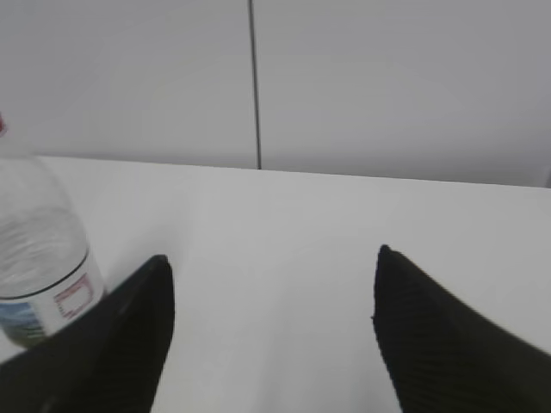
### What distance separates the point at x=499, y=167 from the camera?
Approx. 55.3 centimeters

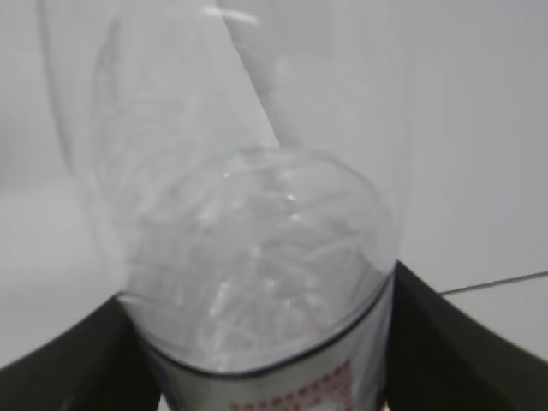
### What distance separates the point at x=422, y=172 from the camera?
Approx. 31.1 centimeters

